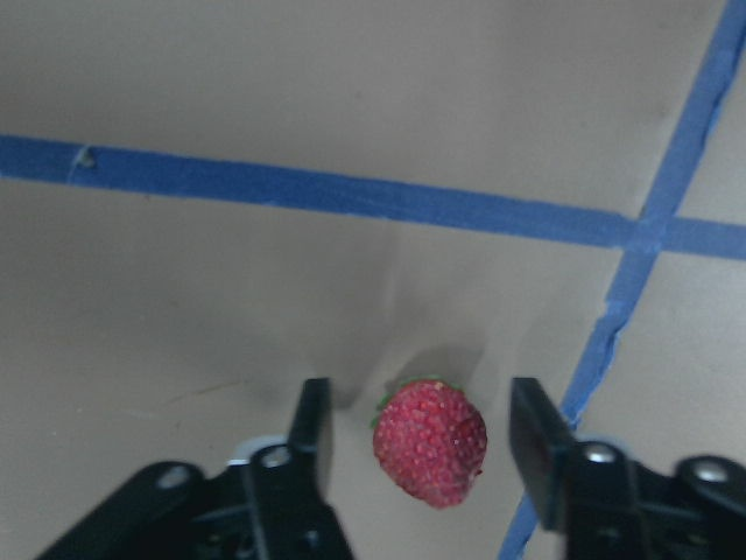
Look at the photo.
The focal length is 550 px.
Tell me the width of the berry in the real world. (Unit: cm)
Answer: 2.9
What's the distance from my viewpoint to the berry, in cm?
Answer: 13.9
